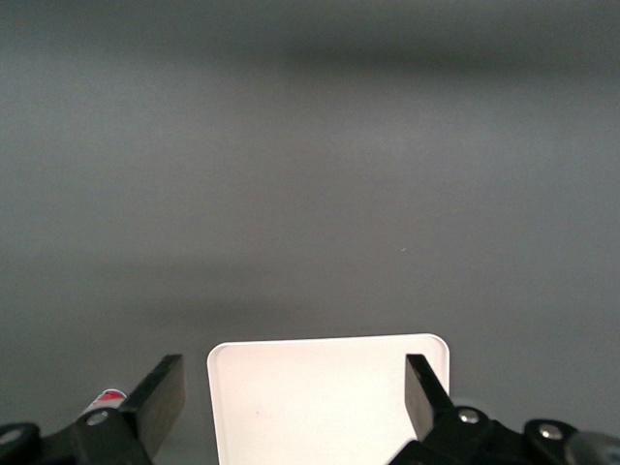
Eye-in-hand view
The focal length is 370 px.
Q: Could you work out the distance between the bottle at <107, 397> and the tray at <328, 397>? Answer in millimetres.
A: Around 360 millimeters.
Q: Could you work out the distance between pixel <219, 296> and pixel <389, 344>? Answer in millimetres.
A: Around 277 millimeters.
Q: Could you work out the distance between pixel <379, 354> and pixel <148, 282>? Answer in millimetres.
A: Around 377 millimeters.
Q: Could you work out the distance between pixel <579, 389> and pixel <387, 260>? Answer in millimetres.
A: Around 386 millimeters.
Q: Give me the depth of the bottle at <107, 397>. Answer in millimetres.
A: Around 600 millimeters.
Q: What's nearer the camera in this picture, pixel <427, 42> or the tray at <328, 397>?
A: Pixel <427, 42>.
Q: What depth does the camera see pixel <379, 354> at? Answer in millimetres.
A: Around 590 millimeters.
